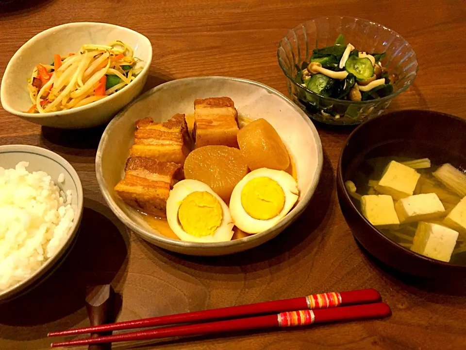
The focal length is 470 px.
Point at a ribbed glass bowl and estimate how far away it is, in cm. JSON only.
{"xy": [361, 43], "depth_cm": 45.1}
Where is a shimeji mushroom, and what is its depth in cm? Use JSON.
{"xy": [326, 71], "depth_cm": 39.2}
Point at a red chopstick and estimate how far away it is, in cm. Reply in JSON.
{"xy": [239, 310], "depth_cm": 30.4}
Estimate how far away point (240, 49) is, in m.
0.491
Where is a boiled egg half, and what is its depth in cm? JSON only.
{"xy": [262, 199], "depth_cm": 34.6}
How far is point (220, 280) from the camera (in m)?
0.328
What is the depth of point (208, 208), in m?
0.348
